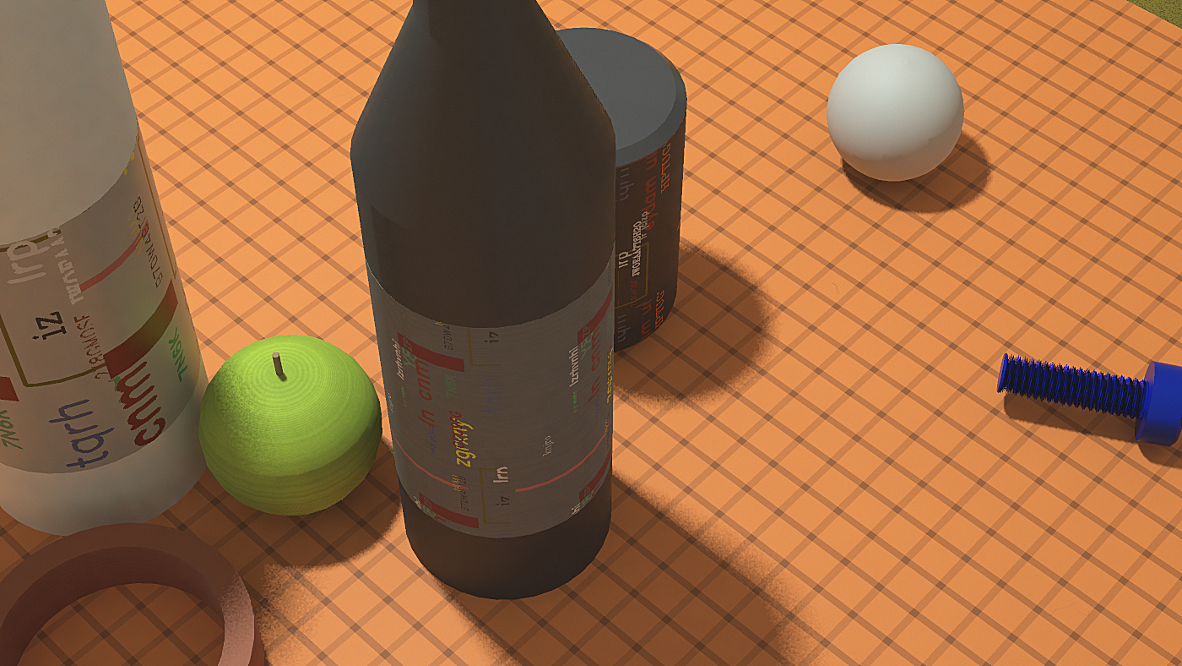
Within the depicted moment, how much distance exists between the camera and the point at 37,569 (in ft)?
2.00

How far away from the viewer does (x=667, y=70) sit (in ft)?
2.10

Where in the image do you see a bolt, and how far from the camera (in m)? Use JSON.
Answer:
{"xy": [1105, 393], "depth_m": 0.662}

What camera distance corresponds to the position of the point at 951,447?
67.0 cm

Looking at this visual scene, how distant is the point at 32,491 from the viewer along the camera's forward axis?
0.63m

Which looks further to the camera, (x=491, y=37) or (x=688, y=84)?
(x=688, y=84)

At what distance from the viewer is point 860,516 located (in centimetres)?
65.1

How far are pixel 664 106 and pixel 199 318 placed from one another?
21.3 centimetres

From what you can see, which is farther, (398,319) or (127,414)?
(127,414)

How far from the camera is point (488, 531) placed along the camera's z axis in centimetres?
59.5

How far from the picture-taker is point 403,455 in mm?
590

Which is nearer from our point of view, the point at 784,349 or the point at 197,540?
the point at 197,540

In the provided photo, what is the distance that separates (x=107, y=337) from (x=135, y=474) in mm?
72

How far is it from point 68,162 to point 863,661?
1.014 ft

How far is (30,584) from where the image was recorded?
605 mm

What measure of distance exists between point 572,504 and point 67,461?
17.4cm

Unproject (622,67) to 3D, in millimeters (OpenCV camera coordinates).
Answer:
(11, -96, 642)

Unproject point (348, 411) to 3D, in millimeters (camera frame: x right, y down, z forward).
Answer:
(-84, 27, 619)
